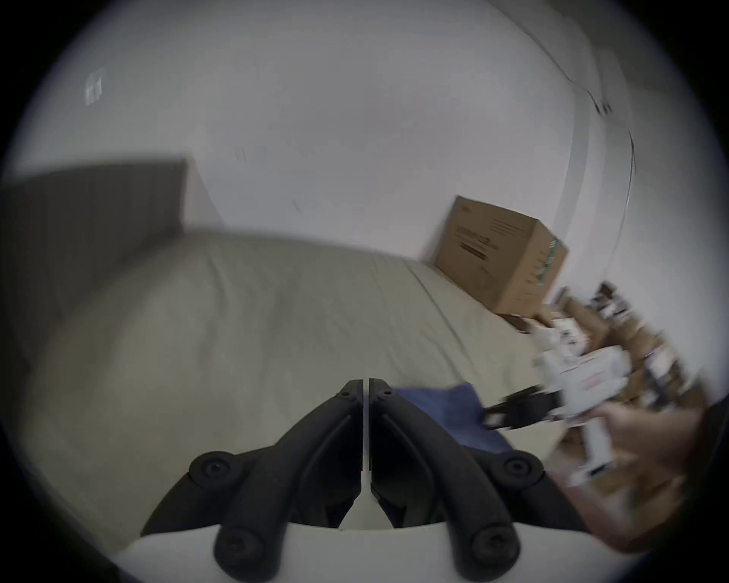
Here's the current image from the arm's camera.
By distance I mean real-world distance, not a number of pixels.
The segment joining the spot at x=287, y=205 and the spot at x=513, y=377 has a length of 116.1 cm.
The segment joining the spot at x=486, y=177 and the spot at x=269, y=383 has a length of 162.4 cm.
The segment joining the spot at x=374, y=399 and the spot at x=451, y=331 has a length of 60.6 cm.
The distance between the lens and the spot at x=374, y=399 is 8.5 cm.
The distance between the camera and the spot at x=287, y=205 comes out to 97.7 cm.
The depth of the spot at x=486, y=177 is 119.1 cm.
